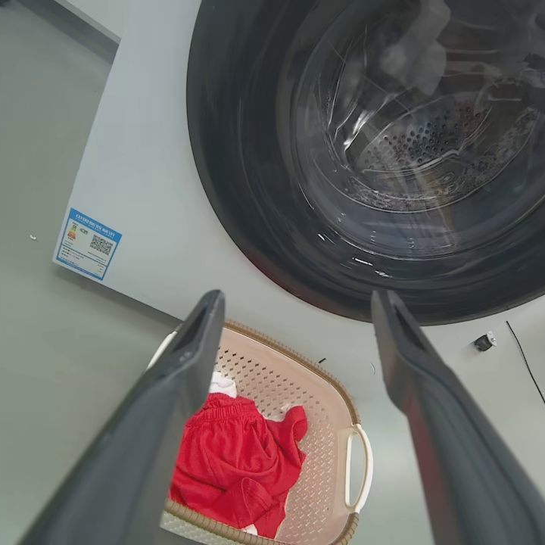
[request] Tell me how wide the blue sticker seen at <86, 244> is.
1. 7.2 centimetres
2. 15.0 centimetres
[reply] 1
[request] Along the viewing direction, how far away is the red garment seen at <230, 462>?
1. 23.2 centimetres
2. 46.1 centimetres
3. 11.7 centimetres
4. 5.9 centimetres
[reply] 2
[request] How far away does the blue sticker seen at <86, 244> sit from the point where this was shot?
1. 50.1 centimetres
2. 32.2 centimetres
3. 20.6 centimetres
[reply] 1
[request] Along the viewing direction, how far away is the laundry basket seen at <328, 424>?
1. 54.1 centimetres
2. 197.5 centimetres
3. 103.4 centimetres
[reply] 1
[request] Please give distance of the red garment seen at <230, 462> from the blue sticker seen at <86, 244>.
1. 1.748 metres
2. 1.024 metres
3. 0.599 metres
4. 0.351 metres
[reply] 4
